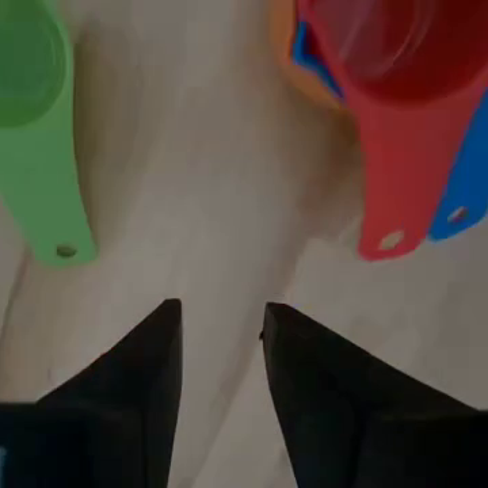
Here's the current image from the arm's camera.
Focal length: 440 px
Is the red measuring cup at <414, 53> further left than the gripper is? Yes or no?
no

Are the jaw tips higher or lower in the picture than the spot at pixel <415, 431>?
higher

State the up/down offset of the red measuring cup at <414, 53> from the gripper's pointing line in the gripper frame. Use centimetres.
7.0 cm up

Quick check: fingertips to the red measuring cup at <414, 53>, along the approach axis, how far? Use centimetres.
10.3 cm

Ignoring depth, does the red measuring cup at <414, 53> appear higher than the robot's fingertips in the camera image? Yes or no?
yes

